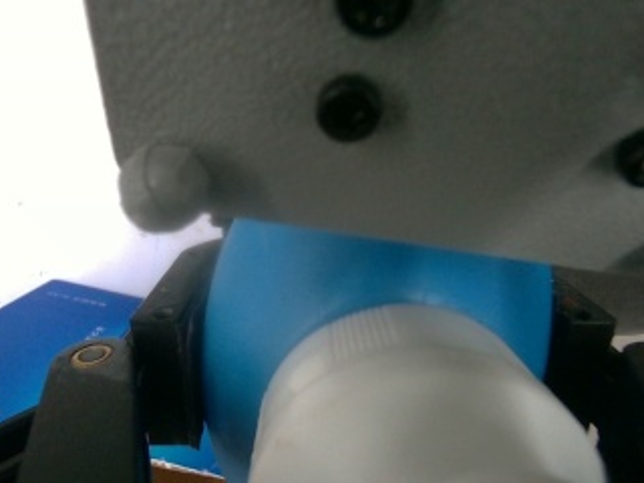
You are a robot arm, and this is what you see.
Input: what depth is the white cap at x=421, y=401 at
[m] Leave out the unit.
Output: 0.051
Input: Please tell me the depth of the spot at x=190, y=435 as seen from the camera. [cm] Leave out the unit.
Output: 8.0
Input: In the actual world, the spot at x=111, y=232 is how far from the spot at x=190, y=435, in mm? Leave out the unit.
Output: 306
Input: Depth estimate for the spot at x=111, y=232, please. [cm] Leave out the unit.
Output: 34.6
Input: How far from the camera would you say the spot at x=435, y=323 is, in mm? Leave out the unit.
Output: 62
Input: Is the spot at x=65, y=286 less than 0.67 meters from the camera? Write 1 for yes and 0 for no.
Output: 1
